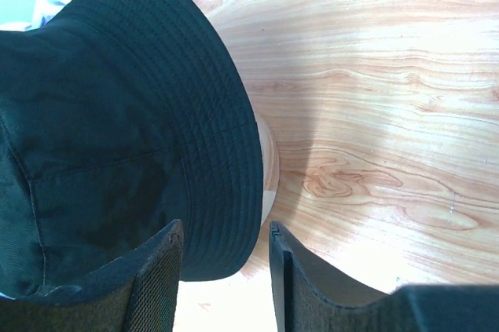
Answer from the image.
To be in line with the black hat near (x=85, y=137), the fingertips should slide 0.073 metres left.
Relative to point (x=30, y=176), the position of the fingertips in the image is lower.
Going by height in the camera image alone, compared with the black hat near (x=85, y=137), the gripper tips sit lower.
